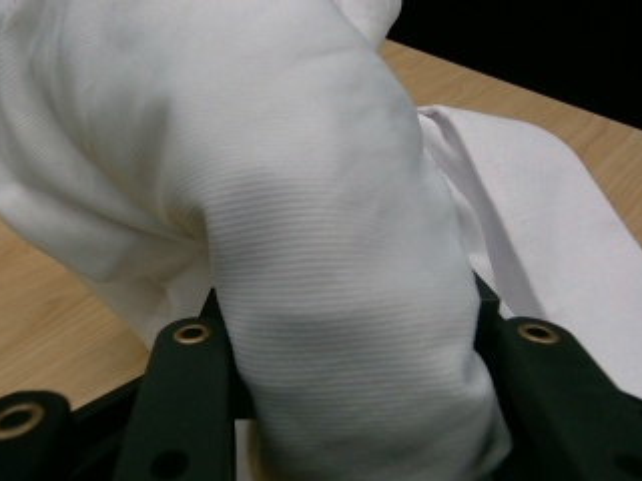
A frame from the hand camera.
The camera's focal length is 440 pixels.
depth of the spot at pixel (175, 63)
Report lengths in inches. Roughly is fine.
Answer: Roughly 3 in.
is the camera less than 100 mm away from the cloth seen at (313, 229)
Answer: Yes.
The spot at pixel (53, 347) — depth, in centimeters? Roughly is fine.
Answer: Roughly 22 cm.
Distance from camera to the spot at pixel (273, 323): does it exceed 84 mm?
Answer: No.
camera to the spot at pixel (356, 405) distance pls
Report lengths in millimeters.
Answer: Roughly 65 mm.
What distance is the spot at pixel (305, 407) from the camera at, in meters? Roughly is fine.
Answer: Roughly 0.07 m.
